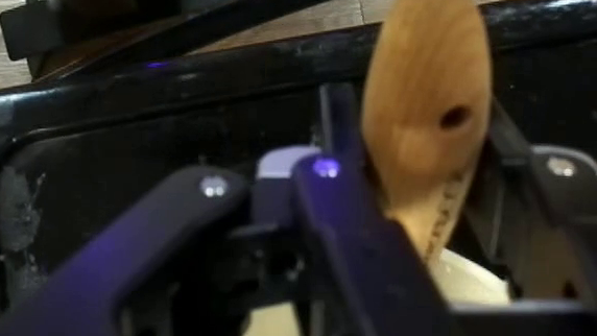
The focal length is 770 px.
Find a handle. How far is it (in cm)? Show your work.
Pixel: (429, 74)
Endpoints: (363, 101), (486, 130)
Apparent span = sqrt((486 - 363)^2 + (130 - 101)^2) = 126 px
Physical span: about 2.4 cm
Depth = focal length * physical span / apparent span = 770 * 2.4 / 126 = 14.7 cm
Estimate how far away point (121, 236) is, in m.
0.108
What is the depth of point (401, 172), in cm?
14.9
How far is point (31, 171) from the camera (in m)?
0.360
